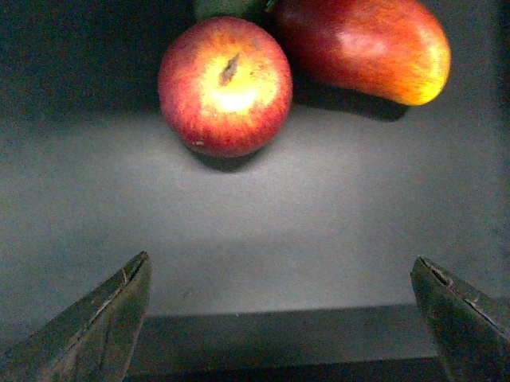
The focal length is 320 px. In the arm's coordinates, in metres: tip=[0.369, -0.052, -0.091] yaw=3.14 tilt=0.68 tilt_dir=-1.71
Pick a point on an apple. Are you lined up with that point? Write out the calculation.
Apple: at (225, 86)
Going straight down, the gripper lands at: (245, 252)
Gap right in the picture ~ -0.019 m
Gap up in the picture ~ 0.083 m
Picture right, in the arm's axes = (cos(yaw), sin(yaw)) = (cos(3.14), sin(3.14)) = (-1.000, 0.002)
Picture up, in the arm's axes = (-sin(yaw), cos(yaw)) = (-0.002, -1.000)
Move = gap right * picture right + gap up * picture up = -0.019 * (-1.000, 0.002) + 0.083 * (-0.002, -1.000) = (0.019, -0.083) m
New position = tip + move = (0.369, -0.052) + (0.019, -0.083) = (0.388, -0.135) m
Length of the move = sqrt(0.019**2 + (-0.083)**2) = 0.085 m
Lined up (within 0.02 m)? 0.085 >= 0.02, so no
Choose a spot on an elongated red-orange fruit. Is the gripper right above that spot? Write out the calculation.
Elongated red-orange fruit: at (362, 47)
Going straight down, the gripper lands at: (245, 252)
Gap right in the picture ~ 0.059 m
Gap up in the picture ~ 0.119 m
Picture right, in the arm's axes = (cos(yaw), sin(yaw)) = (cos(3.14), sin(3.14)) = (-1.000, 0.002)
Picture up, in the arm's axes = (-sin(yaw), cos(yaw)) = (-0.002, -1.000)
Move = gap right * picture right + gap up * picture up = 0.059 * (-1.000, 0.002) + 0.119 * (-0.002, -1.000) = (-0.059, -0.119) m
New position = tip + move = (0.369, -0.052) + (-0.059, -0.119) = (0.310, -0.171) m
Length of the move = sqrt((-0.059)**2 + (-0.119)**2) = 0.133 m
Lined up (within 0.02 m)? 0.133 >= 0.02, so no
